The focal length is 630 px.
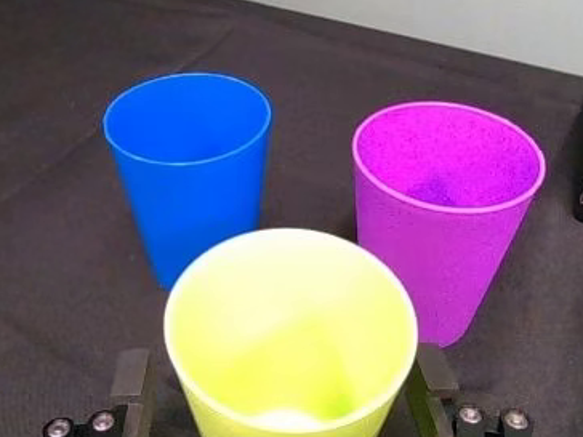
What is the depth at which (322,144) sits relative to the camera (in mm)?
362

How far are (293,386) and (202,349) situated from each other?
39 mm

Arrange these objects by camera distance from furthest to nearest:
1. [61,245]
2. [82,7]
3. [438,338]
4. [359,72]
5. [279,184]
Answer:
[82,7], [359,72], [279,184], [61,245], [438,338]

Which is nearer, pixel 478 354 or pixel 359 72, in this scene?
pixel 478 354

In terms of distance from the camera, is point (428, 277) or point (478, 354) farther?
point (478, 354)

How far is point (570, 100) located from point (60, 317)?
1.064 feet

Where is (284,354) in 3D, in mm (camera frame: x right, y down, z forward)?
(-3, 41, 195)

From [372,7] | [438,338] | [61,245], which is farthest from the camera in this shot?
[372,7]

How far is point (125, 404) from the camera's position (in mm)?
160

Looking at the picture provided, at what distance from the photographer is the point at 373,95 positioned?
15.78 inches

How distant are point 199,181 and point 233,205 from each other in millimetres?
22

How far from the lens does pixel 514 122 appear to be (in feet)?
1.25

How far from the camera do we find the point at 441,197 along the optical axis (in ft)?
0.87

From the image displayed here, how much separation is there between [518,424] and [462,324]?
0.308ft

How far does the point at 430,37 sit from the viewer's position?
0.74 metres

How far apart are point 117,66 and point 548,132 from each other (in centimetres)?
28.2

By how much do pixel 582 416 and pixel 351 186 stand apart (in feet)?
0.49

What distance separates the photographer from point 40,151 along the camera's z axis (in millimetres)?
352

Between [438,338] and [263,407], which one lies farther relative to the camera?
[438,338]

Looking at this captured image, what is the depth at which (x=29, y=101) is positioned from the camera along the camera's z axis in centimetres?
39.3

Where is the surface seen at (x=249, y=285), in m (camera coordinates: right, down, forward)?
(-0.012, 0.019, 0.182)

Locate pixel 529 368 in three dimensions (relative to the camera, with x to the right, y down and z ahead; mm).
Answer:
(90, 57, 253)

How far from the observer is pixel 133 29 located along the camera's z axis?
0.47m
